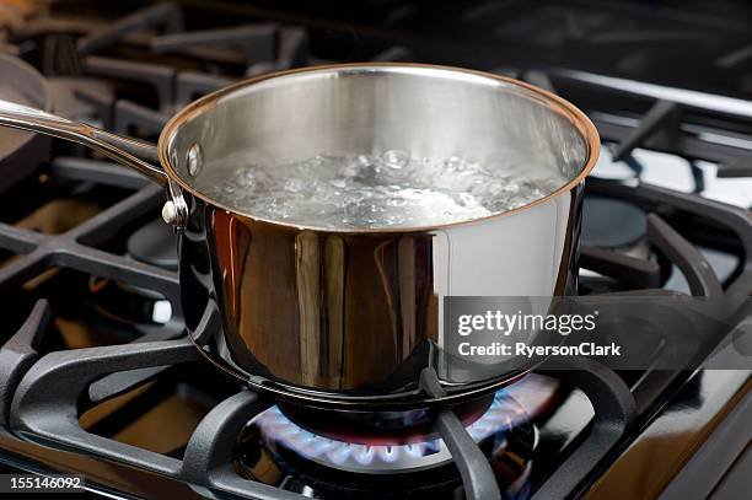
Question: If I'm looking through this camera, how far away is the pot rim, in inches?
Answer: 31.9 inches

Question: If I'm looking through this camera, how far away is the burner cap seen at column 611, row 222, in inches?
Answer: 35.8 inches

Question: If I'm looking through this camera, how far away is the spot at column 240, row 312, in inches?
Answer: 28.1 inches

Question: If I'm looking through this camera, how far away is the spot at column 638, row 161, in inches?
Answer: 38.5 inches

Question: If I'm looking through this camera, how far away is the spot at column 562, row 426, in inches?
Answer: 30.1 inches

Question: If I'm looking through this camera, how far away is the spot at column 307, row 6, in inches?
Answer: 45.6 inches

Question: For the log: distance between the pot rim seen at column 238, row 85 and the burner cap seen at column 611, row 222, in inches?
Answer: 9.0 inches

Question: how far is the spot at column 307, row 6 from the spot at column 240, row 312 in real life
(Unit: inches)
Answer: 19.1 inches

